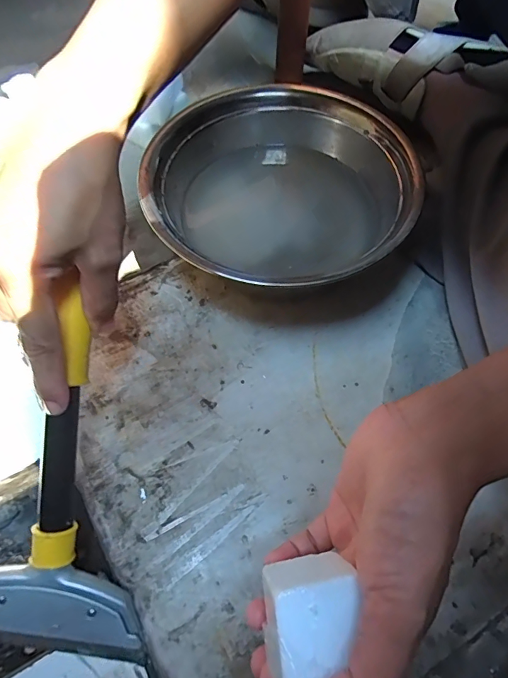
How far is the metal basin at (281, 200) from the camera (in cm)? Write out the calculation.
Edges: (138, 187), (424, 187)
Actual size: about 26.1 cm
Size in pixels = 424 - 138 = 286 px
Focal length: about 430 px
Distance from the camera = focal length * actual size / size in pixels = 430 * 26.1 / 286 = 39.2 cm
